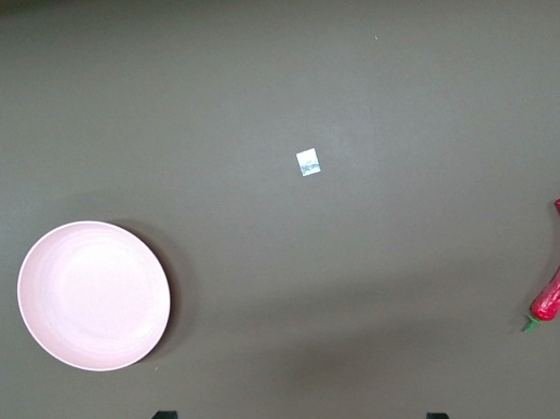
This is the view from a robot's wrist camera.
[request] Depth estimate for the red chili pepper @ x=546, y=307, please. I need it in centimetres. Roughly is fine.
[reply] 53 cm.
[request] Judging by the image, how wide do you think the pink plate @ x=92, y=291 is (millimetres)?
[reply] 200 mm.
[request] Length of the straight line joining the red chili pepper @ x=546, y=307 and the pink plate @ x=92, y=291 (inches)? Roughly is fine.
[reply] 23 in.
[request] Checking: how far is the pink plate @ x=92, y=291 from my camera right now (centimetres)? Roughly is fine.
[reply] 56 cm.
